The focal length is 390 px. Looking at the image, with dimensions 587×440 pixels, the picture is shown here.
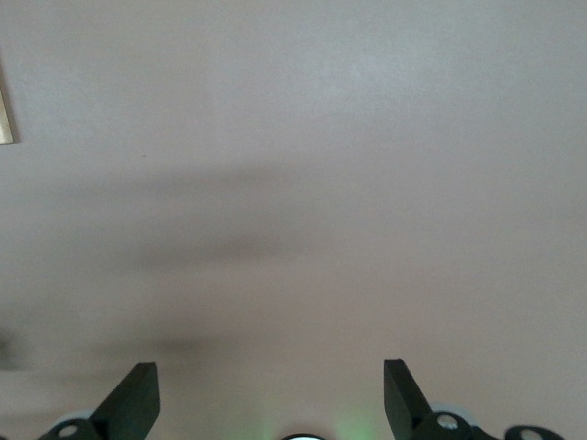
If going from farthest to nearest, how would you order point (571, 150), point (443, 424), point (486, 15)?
point (571, 150) > point (486, 15) > point (443, 424)

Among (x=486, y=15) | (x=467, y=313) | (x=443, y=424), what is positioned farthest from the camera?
(x=467, y=313)

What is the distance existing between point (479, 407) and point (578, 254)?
1.028 ft

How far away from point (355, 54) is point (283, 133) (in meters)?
0.146

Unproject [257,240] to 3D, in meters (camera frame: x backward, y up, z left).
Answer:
(-0.596, -0.032, 0.056)

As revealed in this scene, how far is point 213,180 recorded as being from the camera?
1.881ft

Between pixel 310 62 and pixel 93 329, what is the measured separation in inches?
21.61

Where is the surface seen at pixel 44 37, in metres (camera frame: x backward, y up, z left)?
(-0.526, 0.250, 0.341)

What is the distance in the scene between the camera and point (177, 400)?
67.4 cm

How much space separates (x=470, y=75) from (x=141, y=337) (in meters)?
0.651

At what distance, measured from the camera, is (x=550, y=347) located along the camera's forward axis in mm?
635

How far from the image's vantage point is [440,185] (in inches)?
22.42

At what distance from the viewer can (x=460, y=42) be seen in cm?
51.9

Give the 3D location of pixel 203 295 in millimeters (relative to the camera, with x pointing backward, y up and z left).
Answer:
(-621, -123, 145)

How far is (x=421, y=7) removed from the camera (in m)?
0.509

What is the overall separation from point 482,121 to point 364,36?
0.207 metres

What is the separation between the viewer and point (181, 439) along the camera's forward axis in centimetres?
69.6

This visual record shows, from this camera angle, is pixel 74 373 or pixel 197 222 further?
pixel 74 373

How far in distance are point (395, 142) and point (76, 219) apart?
49.5 centimetres

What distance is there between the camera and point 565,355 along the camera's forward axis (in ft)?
2.094

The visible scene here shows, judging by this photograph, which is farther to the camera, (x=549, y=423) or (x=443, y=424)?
(x=549, y=423)

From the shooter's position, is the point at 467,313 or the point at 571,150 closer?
the point at 571,150

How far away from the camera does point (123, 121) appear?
55.3 centimetres
